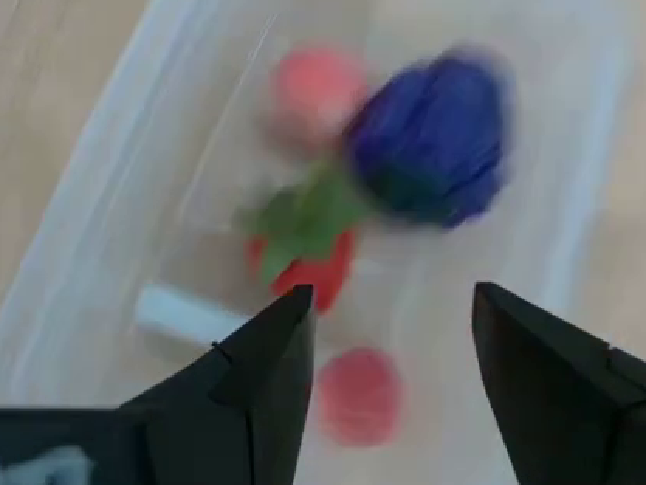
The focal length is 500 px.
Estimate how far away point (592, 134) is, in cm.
21.5
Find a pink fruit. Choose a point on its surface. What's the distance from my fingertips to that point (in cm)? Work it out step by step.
Where the fingertips would meet: at (393, 305), depth ~ 10.9 cm
Pink fruit: at (358, 383), depth ~ 15.3 cm
Forward = object depth - fingertip depth = 15.3 - 10.9 = 4.4 cm
Right of the fingertips ~ -0.6 cm
Down from the fingertips ~ 3.1 cm
Distance = sqrt(forward**2 + right**2 + down**2) = sqrt(4.4**2 + (-0.6)**2 + 3.1**2) = 5.4 cm
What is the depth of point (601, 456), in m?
0.061
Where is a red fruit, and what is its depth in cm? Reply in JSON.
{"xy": [327, 279], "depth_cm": 15.1}
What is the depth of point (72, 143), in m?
0.153
